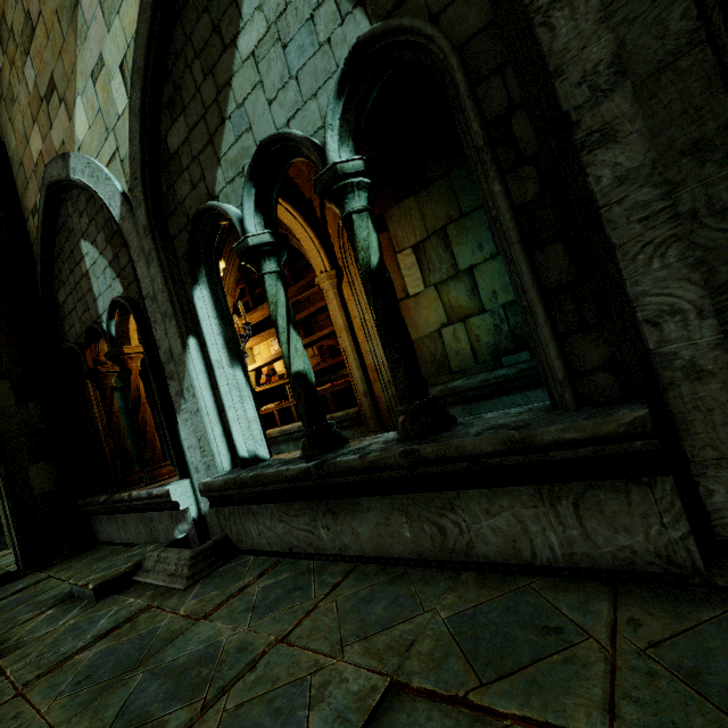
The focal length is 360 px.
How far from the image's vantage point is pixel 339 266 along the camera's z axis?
6.40m

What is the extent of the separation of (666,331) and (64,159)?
6.77 meters

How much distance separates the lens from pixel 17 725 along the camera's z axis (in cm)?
199

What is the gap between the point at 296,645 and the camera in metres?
1.91

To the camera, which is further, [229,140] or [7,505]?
[7,505]

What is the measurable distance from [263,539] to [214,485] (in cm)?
65

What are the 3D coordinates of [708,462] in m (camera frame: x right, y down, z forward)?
(1.42, 0.41, 1.50)

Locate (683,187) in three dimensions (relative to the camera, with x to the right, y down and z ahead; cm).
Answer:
(126, -70, 144)

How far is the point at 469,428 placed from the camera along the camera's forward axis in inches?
83.9

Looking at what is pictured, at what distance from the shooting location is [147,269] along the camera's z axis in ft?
13.1

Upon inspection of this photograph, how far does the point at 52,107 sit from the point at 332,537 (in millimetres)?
6712

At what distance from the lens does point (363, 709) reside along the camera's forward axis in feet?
4.64

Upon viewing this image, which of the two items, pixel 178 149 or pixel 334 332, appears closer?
pixel 178 149

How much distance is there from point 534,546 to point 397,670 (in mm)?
870

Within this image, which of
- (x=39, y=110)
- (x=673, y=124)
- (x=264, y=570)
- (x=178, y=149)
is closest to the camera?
(x=673, y=124)

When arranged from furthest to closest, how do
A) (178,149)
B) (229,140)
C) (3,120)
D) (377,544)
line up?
(3,120), (178,149), (229,140), (377,544)

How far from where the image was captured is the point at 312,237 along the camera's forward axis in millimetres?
6188

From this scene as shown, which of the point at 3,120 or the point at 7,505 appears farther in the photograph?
the point at 3,120

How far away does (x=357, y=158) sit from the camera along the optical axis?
7.64 ft

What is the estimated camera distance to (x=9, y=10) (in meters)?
5.46

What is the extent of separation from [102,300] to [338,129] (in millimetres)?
4410

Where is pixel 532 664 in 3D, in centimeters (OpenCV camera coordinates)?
(64, 114, 137)

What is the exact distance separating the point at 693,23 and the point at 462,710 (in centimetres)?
267
